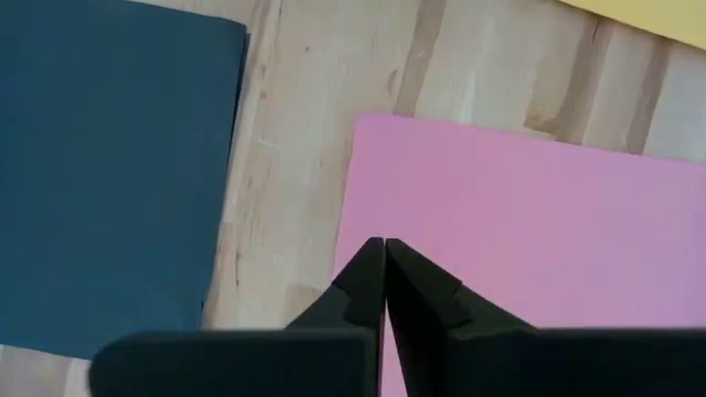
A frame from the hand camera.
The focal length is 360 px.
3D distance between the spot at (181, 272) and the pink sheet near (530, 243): 238 millimeters
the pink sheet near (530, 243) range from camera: 249 millimeters
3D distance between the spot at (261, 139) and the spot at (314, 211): 58 millimeters
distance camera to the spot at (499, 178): 245 millimeters
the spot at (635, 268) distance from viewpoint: 254 millimeters
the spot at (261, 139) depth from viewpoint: 236 millimeters
